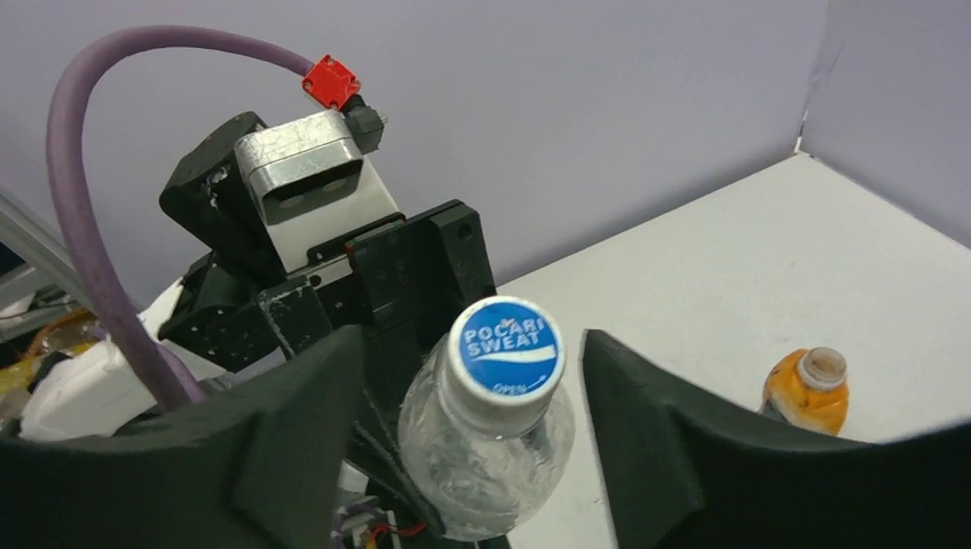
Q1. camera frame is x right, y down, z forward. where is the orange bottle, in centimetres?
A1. (25.7, 9.3, 38.8)

